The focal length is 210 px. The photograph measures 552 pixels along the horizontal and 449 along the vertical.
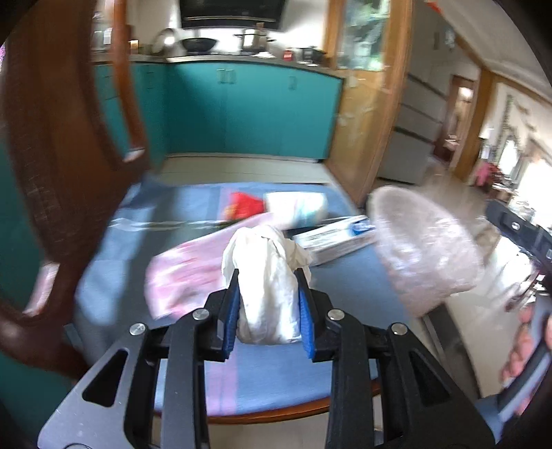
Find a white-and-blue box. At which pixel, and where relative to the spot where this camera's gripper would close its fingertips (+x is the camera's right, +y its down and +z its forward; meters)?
[338, 238], offset (0.105, -0.012, 0.170)

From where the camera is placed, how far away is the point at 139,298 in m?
0.214

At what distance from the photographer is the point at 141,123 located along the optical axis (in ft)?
1.055

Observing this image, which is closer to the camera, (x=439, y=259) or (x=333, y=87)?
(x=439, y=259)

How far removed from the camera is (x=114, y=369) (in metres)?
0.043

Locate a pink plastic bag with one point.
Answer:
(179, 273)

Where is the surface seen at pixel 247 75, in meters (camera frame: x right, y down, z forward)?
(-0.131, -0.999, 1.186)

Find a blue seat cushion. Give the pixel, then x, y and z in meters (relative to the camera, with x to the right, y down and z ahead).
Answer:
(114, 241), at (-0.245, 0.031, 0.275)

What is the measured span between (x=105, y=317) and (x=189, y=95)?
1.471 m

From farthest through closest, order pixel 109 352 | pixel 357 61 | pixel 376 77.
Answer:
pixel 357 61 → pixel 376 77 → pixel 109 352

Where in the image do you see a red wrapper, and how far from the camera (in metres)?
(245,203), 0.315 metres

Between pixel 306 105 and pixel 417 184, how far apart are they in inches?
54.92

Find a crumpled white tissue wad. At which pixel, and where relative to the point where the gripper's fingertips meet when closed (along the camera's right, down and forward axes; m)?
[268,293], offset (0.001, -0.003, -0.039)

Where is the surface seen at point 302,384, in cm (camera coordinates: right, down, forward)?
(3.4, 15.4, 15.6)

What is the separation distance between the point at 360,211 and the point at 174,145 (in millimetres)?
1391

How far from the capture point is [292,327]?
9.2 centimetres

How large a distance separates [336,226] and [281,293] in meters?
0.253

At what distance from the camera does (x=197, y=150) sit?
148.7 centimetres

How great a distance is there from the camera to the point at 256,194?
1.294 ft

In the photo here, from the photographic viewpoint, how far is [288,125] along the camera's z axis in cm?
146.5

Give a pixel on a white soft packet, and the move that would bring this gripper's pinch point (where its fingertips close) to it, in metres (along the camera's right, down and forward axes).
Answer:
(296, 205), offset (0.047, -0.061, 0.200)

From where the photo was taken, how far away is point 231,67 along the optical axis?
3.725 ft
